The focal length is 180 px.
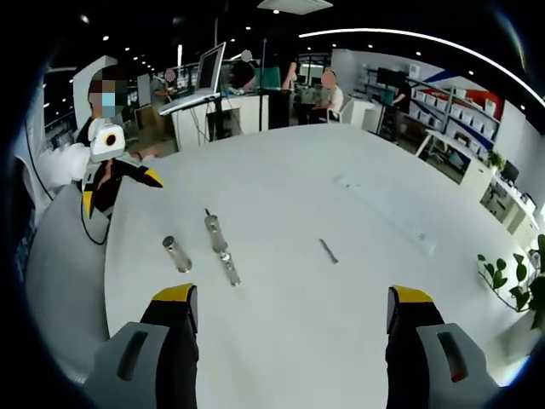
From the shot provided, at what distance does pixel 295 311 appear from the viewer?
204 millimetres

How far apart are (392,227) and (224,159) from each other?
47.7 centimetres

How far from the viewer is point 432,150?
116.66 inches

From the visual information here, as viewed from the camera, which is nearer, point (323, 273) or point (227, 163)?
point (323, 273)

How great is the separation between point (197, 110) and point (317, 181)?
181.1 cm

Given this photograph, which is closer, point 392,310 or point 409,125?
point 392,310

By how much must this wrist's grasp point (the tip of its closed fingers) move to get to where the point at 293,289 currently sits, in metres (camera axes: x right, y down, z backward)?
(0.009, 0.048, -0.103)

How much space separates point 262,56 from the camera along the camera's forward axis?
52.43 inches

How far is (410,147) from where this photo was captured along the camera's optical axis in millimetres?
3329

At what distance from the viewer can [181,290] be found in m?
0.087

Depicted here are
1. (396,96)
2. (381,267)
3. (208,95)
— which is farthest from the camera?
(396,96)

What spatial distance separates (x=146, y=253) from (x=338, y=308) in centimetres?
32.4

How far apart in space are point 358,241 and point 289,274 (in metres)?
0.138

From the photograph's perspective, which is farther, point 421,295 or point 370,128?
point 370,128

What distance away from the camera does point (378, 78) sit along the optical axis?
2687 millimetres

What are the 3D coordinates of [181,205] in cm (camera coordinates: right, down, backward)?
(-21.8, -0.6, -34.3)

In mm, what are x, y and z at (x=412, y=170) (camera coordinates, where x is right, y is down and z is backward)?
(496, -145, -557)

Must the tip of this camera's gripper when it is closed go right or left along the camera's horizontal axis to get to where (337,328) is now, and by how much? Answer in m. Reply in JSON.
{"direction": "right", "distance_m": 0.064}

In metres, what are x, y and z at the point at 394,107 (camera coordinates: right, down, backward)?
(2.342, -2.123, -2.843)

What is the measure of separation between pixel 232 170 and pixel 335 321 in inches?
16.33

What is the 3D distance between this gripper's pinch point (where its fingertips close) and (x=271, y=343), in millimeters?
109

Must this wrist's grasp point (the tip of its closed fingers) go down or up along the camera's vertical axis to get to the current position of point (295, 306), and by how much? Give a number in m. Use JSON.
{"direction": "down", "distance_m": 0.065}

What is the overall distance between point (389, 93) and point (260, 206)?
162.50 inches

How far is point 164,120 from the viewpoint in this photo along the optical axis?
105.72 inches

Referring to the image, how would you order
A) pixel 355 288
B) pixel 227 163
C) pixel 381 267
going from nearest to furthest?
1. pixel 355 288
2. pixel 381 267
3. pixel 227 163

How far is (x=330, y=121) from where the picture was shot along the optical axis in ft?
8.366

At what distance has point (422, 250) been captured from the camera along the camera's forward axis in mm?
276
